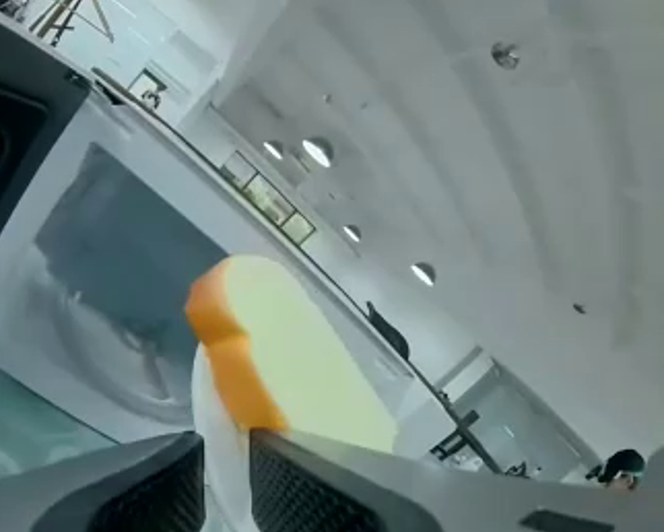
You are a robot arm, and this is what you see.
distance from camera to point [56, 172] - 5.5in
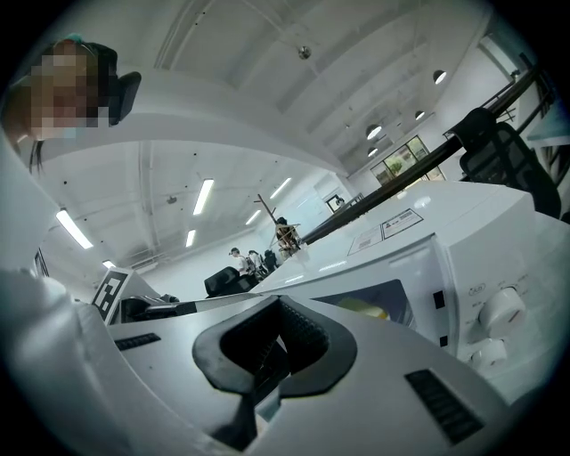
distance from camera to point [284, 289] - 8.8in
